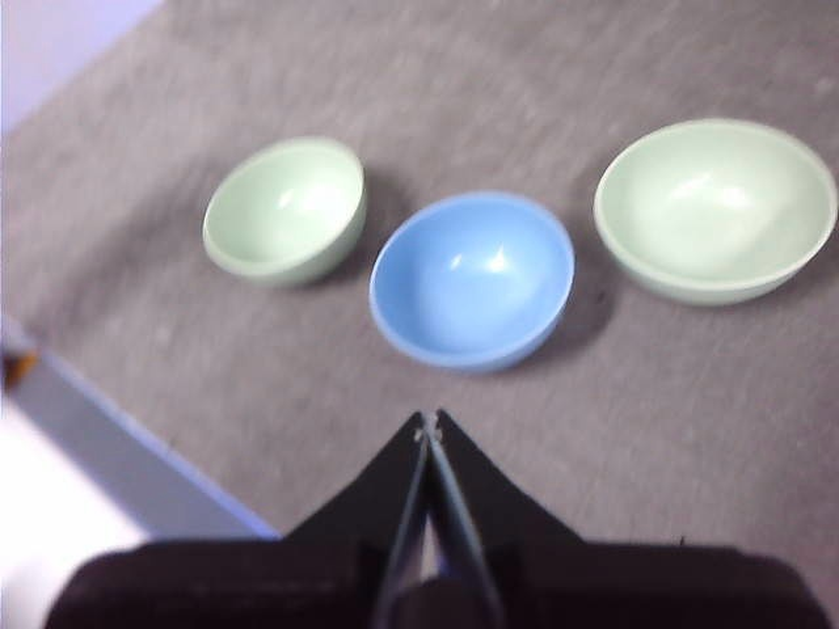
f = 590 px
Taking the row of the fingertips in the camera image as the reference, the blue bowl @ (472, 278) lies above it.
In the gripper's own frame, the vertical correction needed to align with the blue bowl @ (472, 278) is 6.4 centimetres down.
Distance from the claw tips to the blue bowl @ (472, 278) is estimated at 31.5 centimetres.
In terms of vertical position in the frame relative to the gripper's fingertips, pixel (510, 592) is further down.
